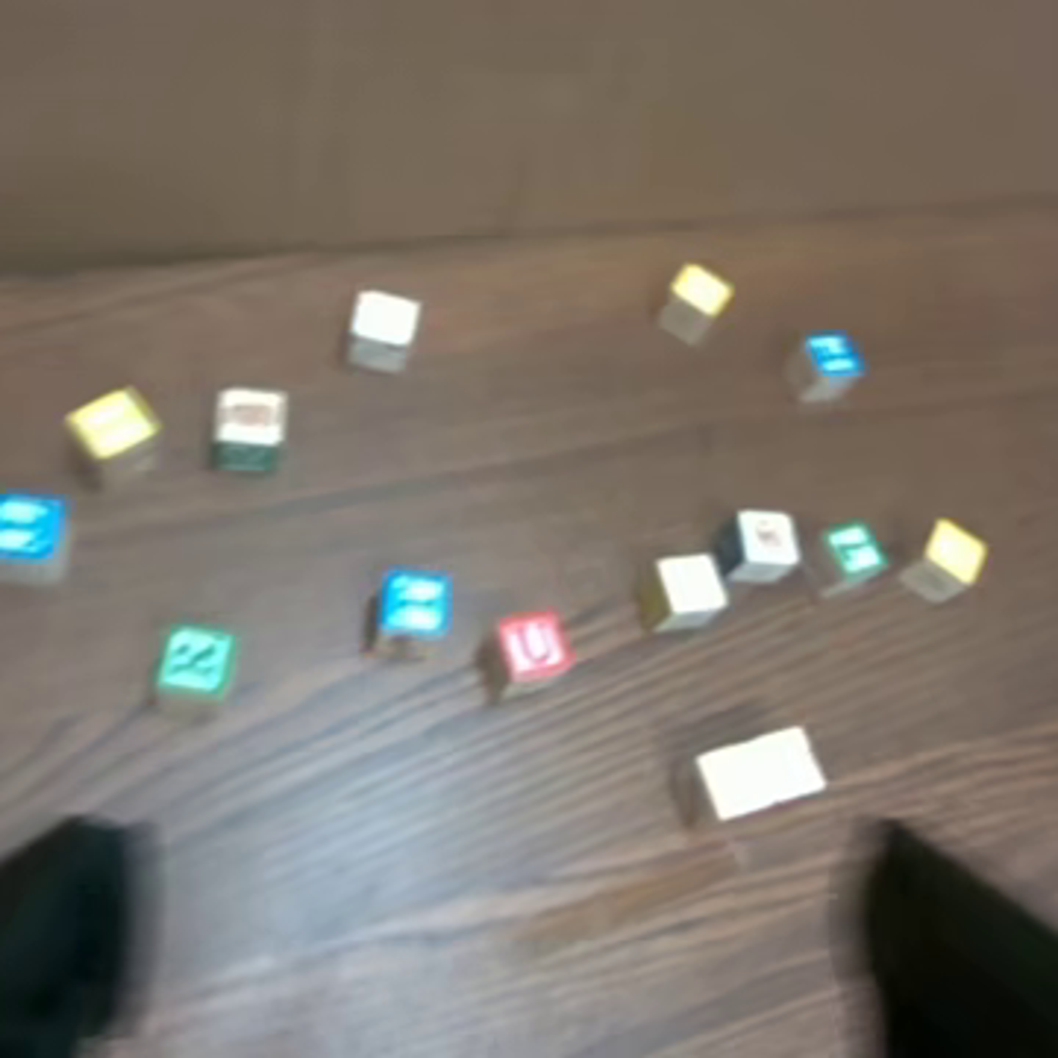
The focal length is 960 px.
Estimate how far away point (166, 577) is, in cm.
46.0
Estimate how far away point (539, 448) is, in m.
0.55
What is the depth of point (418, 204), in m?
0.57
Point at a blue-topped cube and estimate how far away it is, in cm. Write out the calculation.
Pixel: (24, 524)
Opposite edges: (23, 495), (23, 583)
Size in the image = 583 - 495 = 88 px
True size ≈ 4.0 cm
Depth = focal length × true size / size in the image = 960 × 4.0 / 88 = 43.6 cm
